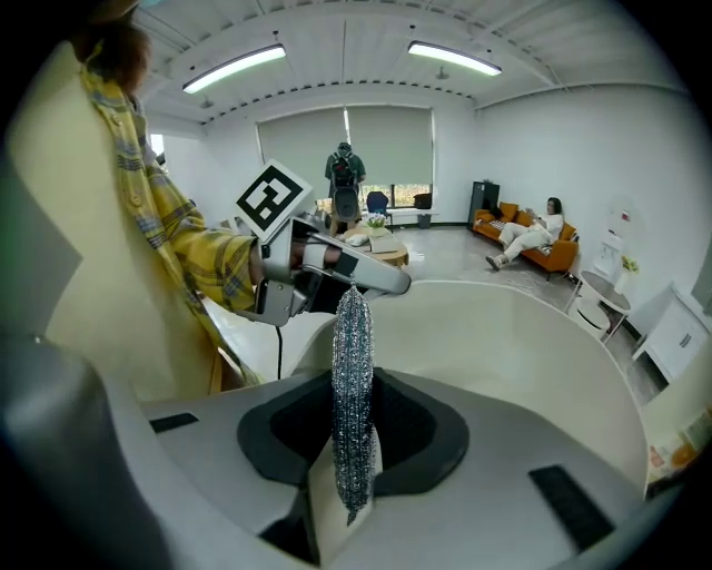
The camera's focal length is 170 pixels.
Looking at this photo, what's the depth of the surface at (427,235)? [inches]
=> The surface at (427,235) sits about 115 in away.
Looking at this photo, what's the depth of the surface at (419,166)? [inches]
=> The surface at (419,166) sits about 109 in away.
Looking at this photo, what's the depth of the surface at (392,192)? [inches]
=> The surface at (392,192) sits about 122 in away.
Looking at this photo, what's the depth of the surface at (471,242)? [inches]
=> The surface at (471,242) sits about 98 in away.
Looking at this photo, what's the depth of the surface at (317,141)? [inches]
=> The surface at (317,141) sits about 97 in away.
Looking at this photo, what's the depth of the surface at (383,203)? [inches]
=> The surface at (383,203) sits about 114 in away.
